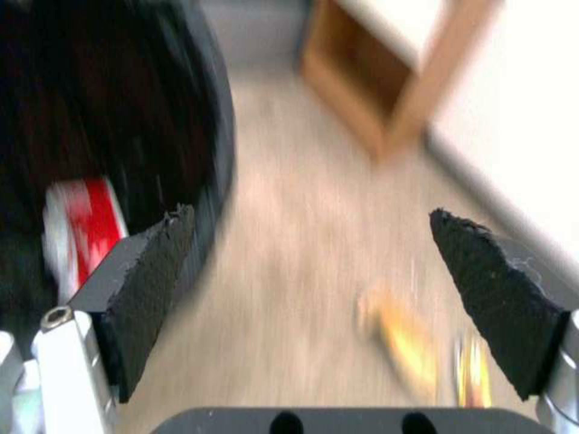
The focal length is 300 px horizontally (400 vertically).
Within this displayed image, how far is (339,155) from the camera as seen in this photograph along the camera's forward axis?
871 millimetres

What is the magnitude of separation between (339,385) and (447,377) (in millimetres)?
242

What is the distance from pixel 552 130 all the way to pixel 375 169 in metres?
0.53

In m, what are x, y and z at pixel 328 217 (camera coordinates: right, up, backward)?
(0.094, 0.003, -0.723)

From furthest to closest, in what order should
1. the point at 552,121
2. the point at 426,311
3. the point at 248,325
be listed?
1. the point at 552,121
2. the point at 426,311
3. the point at 248,325

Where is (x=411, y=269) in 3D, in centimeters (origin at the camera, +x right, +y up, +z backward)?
(29.6, -9.3, -71.7)

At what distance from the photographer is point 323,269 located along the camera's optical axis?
0.64 metres

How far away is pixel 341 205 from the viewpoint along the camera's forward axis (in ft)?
2.49

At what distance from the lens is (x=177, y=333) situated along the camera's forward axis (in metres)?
0.48

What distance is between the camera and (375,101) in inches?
38.61

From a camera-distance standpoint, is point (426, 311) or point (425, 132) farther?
point (425, 132)

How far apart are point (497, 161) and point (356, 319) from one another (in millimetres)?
757

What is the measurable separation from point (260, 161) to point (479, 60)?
768mm

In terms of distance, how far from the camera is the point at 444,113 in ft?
3.51

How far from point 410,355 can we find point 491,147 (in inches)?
28.75

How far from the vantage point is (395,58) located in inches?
41.07

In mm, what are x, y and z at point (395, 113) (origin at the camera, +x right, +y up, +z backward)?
(350, 264, -978)

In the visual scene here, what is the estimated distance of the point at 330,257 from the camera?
65.8 centimetres

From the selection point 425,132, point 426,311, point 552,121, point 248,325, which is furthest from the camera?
point 425,132

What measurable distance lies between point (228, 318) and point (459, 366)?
476mm

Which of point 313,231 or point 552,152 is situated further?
point 552,152

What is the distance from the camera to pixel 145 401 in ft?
1.37

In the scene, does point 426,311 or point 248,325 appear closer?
point 248,325
